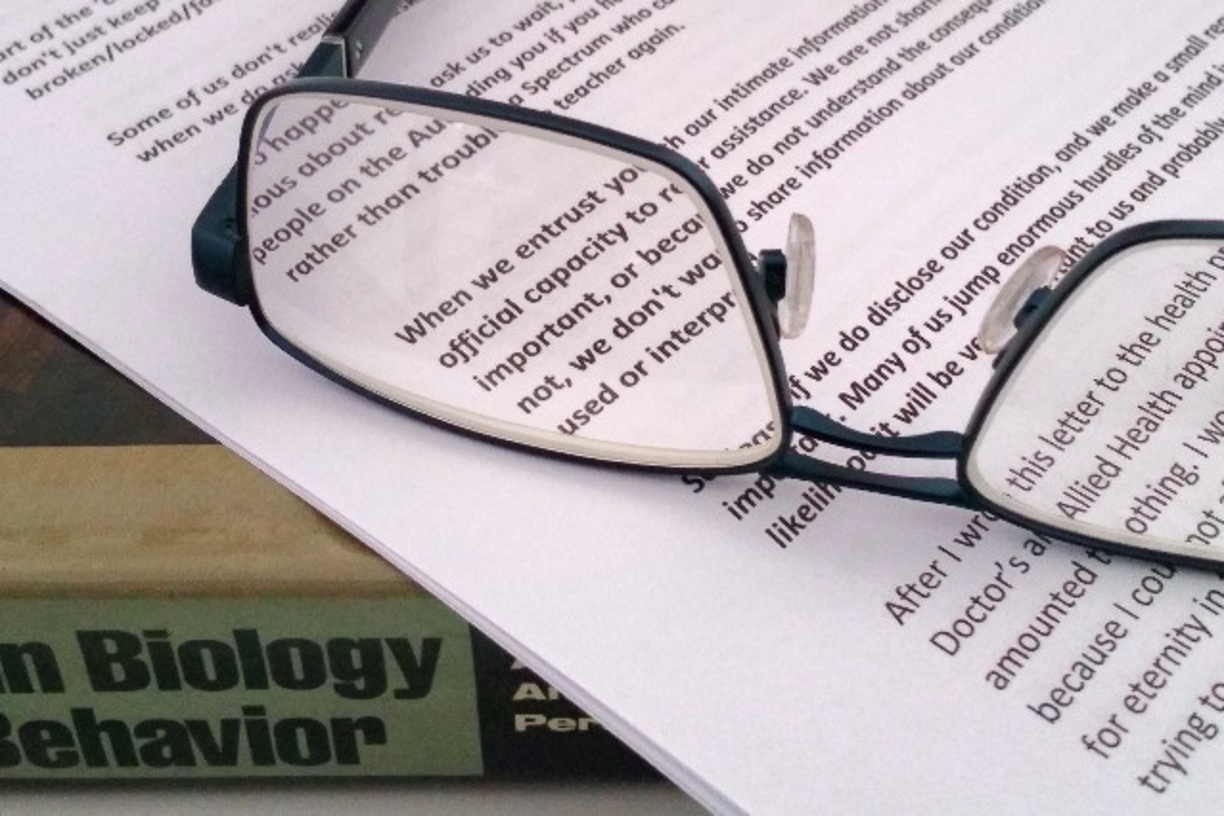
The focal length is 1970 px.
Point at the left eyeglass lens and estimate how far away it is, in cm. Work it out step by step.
Position in the image: (506, 280)
Edges: (246, 167), (776, 403)
Apparent size = √((776 − 246)² + (403 − 167)²) = 580 px
True size ≈ 4.8 cm
Distance = focal length × true size / apparent size = 1970 × 4.8 / 580 = 16.3 cm
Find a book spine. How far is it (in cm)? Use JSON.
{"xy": [22, 694], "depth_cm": 14.7}
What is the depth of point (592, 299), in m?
0.166
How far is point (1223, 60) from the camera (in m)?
0.195
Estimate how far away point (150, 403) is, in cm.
15.6
